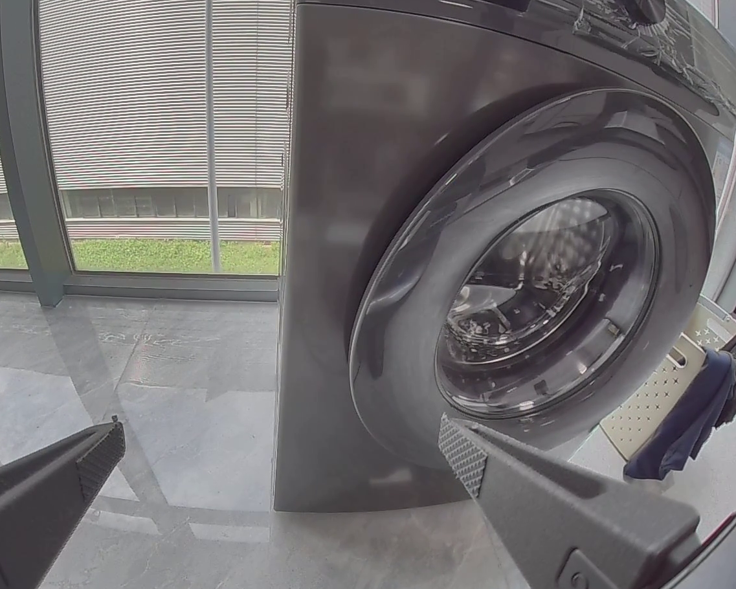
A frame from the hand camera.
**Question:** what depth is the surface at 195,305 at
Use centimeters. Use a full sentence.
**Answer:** The surface at 195,305 sits 100 centimeters from the camera.

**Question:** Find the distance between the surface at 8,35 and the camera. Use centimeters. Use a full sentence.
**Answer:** Relative to the camera, the surface at 8,35 sits at a depth of 38 centimeters.

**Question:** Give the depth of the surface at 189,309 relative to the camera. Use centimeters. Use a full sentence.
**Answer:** Looking through the camera, the surface at 189,309 is about 97 centimeters away.

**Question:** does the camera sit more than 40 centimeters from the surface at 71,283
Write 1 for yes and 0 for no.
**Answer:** 1

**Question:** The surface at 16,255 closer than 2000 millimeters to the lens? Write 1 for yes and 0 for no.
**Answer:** 1

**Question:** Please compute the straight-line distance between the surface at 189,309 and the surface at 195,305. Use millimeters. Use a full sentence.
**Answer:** The surface at 189,309 and the surface at 195,305 are 29 millimeters apart.

